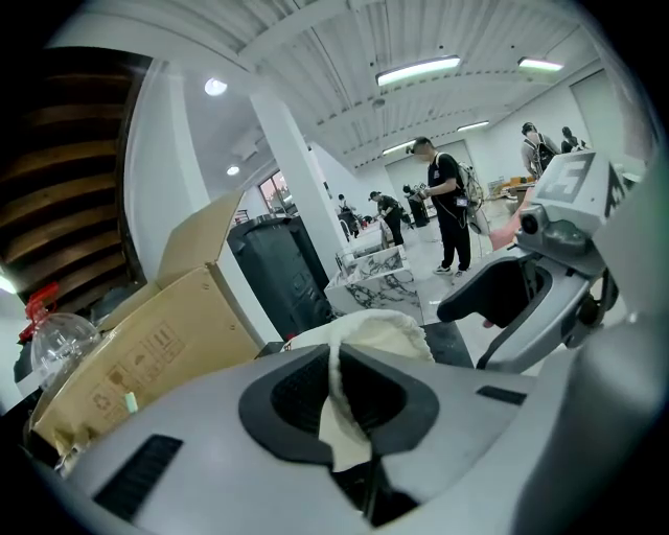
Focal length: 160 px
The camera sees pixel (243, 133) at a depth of 3.5 meters.
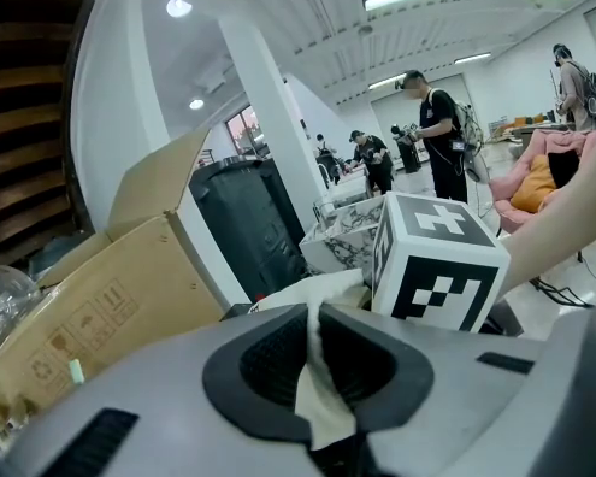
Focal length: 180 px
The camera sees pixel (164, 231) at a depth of 0.3 meters.
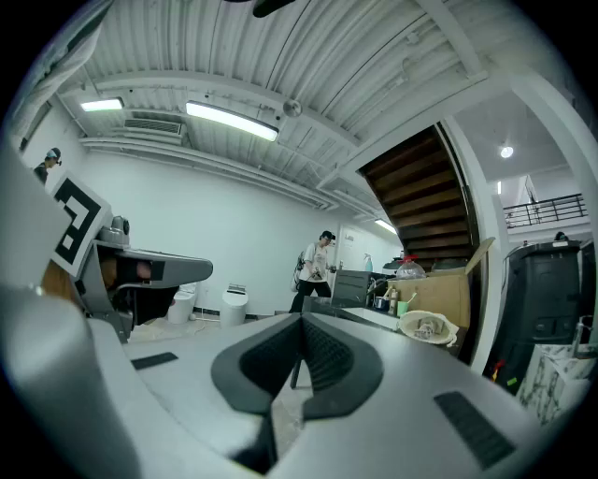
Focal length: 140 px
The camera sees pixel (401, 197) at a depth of 1.9 meters.
